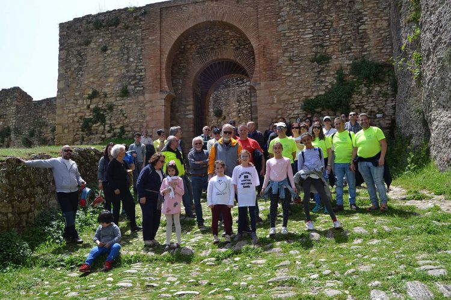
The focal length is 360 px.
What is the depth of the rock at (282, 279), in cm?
406.2
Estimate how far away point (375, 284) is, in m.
3.582
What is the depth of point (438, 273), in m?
3.617
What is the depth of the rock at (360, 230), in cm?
539.5
